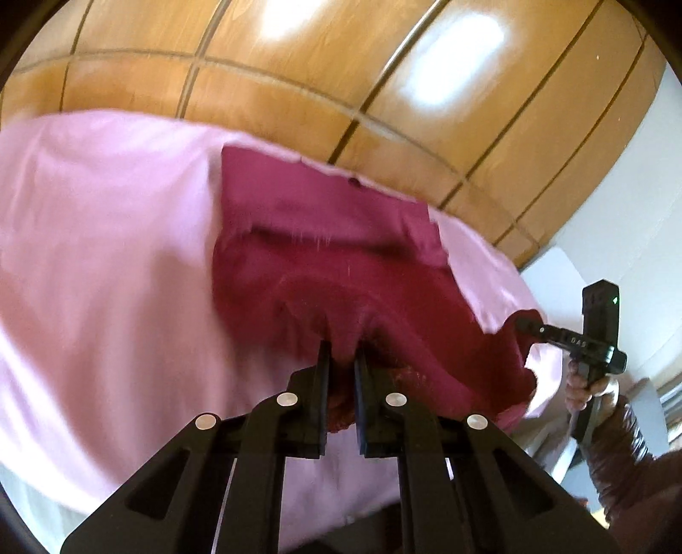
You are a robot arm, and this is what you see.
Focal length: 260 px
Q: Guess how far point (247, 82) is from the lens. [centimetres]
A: about 40.3 centimetres
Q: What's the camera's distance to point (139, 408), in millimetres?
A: about 119 millimetres
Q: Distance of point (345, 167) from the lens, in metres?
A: about 0.620 metres
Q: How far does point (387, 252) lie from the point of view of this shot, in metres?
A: about 0.362 metres
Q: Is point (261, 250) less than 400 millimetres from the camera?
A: yep
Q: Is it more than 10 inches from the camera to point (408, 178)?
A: yep
